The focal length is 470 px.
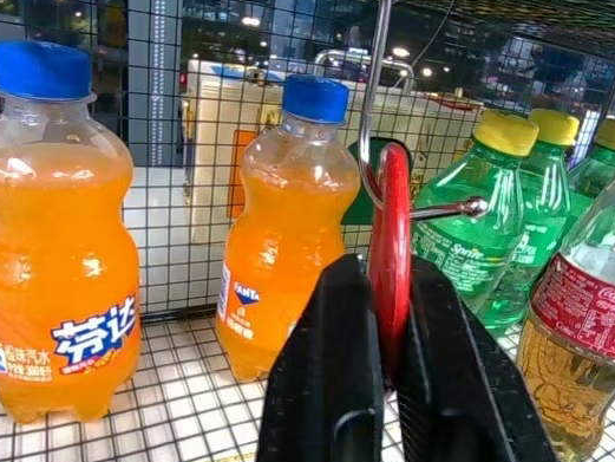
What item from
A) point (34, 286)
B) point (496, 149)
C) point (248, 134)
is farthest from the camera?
point (248, 134)

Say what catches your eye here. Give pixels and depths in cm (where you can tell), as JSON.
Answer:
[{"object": "metal hook", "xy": [374, 75]}, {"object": "red bottle opener", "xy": [390, 228], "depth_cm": 7.5}]

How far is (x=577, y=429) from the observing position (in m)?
0.23

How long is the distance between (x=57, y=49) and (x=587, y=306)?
243 mm

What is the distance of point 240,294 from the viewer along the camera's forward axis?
0.826 ft

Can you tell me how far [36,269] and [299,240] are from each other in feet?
0.37

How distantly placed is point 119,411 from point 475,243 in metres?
0.20

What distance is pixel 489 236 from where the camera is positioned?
0.802ft

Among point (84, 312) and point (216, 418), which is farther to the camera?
point (216, 418)

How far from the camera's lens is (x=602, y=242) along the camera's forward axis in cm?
19.4

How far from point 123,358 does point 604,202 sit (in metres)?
0.23

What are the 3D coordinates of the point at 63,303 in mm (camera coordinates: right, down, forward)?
(-99, 30, 195)

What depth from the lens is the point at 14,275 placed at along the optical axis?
190 mm

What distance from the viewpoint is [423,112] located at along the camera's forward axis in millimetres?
367

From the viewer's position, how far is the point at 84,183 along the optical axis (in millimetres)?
187

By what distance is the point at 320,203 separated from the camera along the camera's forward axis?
0.740 ft

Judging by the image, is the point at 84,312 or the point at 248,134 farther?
the point at 248,134

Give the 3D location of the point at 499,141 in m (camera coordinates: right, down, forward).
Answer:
(0.100, -0.047, 0.236)
